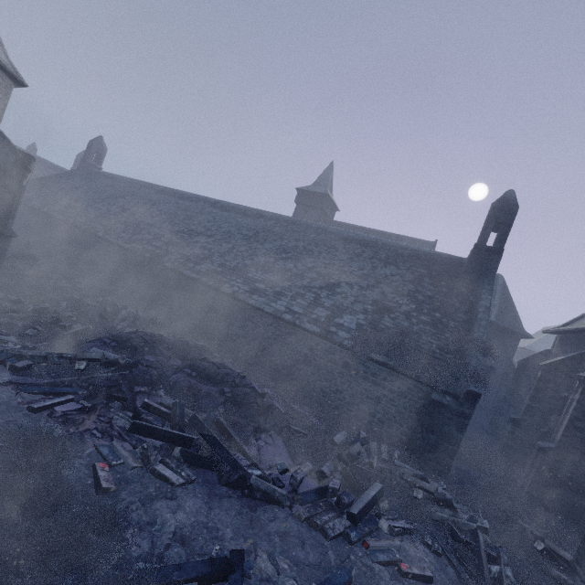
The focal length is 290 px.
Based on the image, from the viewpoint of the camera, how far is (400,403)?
10547 mm

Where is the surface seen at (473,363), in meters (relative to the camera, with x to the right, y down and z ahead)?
(6.41, 2.50, 10.34)

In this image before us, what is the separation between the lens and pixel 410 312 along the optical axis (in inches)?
508

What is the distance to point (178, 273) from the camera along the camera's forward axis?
1636 cm

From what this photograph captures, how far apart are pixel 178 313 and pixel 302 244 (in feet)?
27.3

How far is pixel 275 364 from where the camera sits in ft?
42.7

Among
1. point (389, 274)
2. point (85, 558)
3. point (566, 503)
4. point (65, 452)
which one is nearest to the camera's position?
point (85, 558)

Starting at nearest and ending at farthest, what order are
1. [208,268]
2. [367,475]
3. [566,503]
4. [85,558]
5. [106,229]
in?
1. [85,558]
2. [367,475]
3. [566,503]
4. [208,268]
5. [106,229]

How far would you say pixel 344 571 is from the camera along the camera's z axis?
15.8ft

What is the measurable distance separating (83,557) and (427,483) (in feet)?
25.2

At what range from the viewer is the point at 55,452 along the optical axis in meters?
5.00

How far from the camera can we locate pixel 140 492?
198 inches

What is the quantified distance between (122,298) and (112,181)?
2060cm

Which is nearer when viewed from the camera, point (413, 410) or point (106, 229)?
point (413, 410)

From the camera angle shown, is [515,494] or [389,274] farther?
[389,274]

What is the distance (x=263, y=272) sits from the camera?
1588cm

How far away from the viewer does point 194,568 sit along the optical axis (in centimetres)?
397

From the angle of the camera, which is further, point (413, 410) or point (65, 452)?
point (413, 410)

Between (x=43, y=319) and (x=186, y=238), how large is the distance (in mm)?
11263

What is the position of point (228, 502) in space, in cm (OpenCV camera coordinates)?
(-121, 400, 557)

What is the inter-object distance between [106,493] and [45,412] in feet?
8.25

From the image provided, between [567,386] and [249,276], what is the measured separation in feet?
51.7

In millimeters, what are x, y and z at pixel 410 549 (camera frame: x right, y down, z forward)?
(2431, 5285, 6008)
